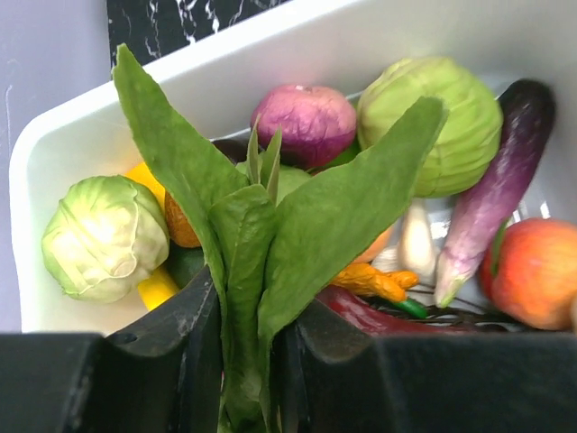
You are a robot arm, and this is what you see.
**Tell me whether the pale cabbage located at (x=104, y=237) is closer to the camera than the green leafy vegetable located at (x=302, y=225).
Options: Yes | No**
No

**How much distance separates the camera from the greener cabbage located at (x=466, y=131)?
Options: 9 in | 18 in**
9 in

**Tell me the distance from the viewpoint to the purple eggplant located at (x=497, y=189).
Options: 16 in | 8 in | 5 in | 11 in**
11 in

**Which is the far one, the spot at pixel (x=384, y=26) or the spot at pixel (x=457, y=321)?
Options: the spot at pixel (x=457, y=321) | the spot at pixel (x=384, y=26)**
the spot at pixel (x=457, y=321)

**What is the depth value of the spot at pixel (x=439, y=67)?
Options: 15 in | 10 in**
10 in

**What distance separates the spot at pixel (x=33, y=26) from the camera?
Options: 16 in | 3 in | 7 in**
16 in

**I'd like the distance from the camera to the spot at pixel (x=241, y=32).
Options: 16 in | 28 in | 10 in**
10 in

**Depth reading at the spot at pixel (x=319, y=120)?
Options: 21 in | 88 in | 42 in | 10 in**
10 in

